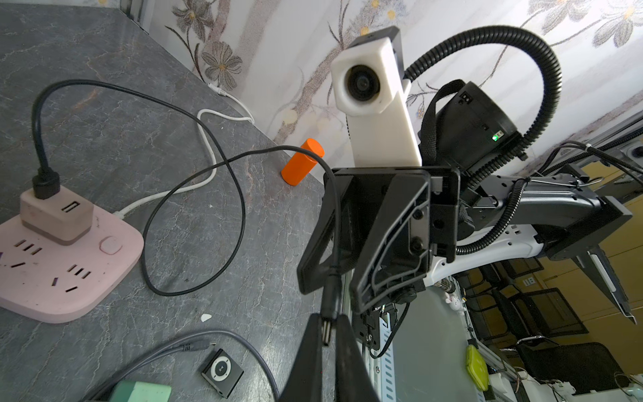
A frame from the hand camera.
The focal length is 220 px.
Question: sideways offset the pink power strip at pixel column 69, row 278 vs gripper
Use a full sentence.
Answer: Measured left/right from the fingertips, the pink power strip at pixel column 69, row 278 sits 240 millimeters to the left.

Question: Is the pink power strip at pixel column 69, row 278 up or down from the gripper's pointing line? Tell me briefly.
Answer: You'd move down.

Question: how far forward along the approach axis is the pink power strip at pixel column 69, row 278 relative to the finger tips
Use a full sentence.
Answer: Along the tool axis, the pink power strip at pixel column 69, row 278 sits beyond the tool tip by 93 millimeters.

